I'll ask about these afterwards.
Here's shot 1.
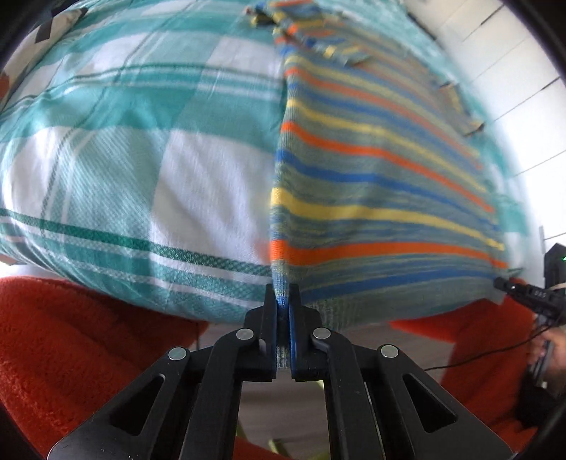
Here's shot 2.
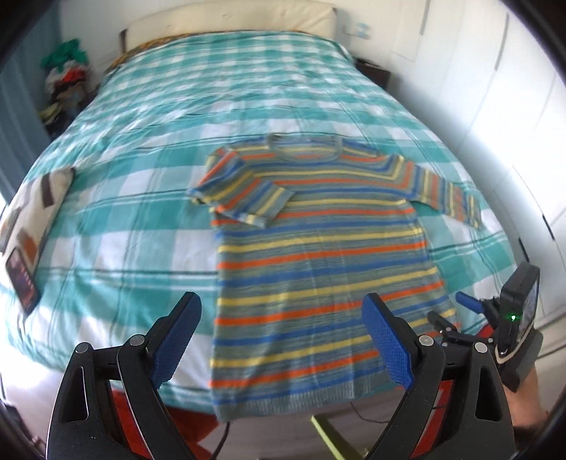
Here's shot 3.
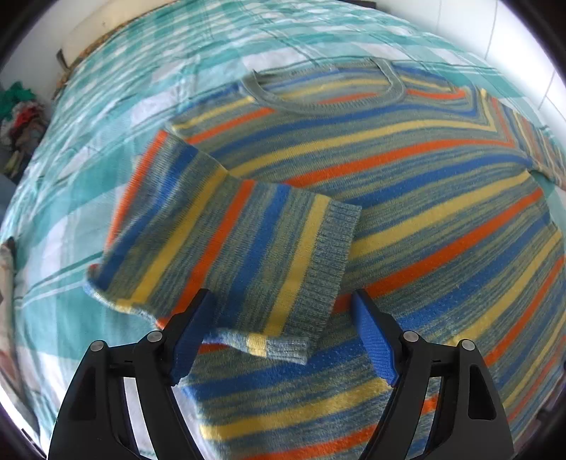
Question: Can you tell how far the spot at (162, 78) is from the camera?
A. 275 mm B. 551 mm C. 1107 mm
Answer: A.

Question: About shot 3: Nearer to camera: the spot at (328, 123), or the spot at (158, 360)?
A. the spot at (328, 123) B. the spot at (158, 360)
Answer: B.

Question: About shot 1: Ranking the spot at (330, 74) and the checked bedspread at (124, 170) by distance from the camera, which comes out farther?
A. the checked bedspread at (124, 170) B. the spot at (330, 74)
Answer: B.

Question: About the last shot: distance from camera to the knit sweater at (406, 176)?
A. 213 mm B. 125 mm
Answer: B.

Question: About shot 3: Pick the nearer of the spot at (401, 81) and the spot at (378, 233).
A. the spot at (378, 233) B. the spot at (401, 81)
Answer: A.

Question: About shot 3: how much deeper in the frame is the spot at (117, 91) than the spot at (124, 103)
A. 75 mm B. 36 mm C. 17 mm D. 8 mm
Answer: A.

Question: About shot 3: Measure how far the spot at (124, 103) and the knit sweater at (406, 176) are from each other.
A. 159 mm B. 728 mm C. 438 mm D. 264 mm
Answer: C.

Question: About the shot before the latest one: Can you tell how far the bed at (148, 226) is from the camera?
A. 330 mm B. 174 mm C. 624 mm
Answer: A.

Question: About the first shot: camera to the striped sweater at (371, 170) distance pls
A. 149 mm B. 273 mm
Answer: A.

